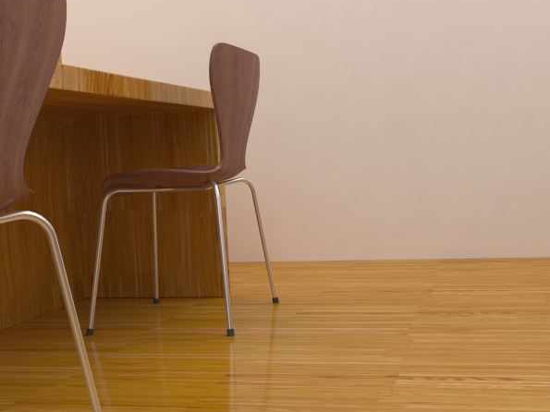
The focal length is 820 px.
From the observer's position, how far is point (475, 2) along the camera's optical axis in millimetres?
2927

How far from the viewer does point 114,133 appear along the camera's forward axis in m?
2.50

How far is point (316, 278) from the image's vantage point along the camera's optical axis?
2715mm

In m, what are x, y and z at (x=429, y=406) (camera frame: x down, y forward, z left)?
(0.33, 1.32, -0.25)

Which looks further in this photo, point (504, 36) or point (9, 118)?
point (504, 36)

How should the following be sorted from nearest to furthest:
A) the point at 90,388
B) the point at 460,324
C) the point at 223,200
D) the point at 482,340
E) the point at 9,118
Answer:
the point at 9,118 < the point at 90,388 < the point at 482,340 < the point at 460,324 < the point at 223,200

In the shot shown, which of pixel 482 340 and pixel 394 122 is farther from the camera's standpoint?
pixel 394 122

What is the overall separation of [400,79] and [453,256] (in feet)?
2.24

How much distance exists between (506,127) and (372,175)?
52 cm

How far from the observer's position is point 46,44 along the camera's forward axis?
3.68ft

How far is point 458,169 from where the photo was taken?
2.99m

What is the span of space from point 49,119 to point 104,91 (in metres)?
0.72

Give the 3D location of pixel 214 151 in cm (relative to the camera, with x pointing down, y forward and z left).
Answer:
(-16, 242, 17)

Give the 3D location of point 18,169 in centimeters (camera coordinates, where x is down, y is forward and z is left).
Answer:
(-5, 109, 33)

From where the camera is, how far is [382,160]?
3.06 m

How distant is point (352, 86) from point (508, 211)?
74 centimetres

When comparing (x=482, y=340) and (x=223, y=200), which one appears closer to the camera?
(x=482, y=340)

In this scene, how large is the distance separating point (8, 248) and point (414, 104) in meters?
1.54

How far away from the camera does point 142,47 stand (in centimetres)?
327

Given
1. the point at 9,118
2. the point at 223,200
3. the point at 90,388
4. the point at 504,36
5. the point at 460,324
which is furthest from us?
the point at 504,36

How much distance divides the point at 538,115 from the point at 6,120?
2.26 m

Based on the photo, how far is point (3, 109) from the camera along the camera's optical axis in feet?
3.40

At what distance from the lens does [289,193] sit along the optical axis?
3.16 metres
